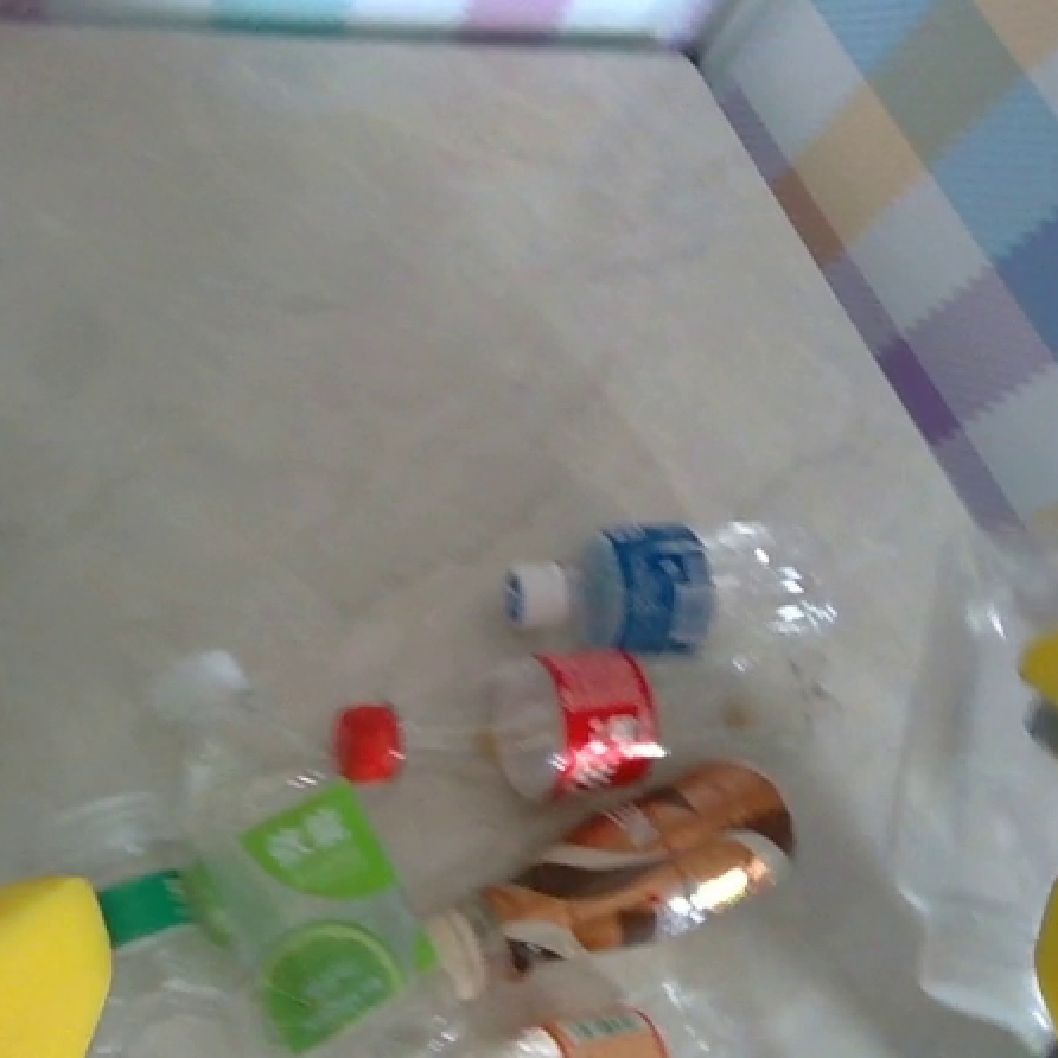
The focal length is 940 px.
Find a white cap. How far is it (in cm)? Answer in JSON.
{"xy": [537, 587], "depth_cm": 42.7}
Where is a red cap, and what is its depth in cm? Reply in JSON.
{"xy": [368, 729], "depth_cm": 35.2}
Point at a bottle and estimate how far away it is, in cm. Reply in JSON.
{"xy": [663, 587], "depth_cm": 42.8}
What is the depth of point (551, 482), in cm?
50.0
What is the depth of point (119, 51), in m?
0.48
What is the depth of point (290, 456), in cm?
43.3
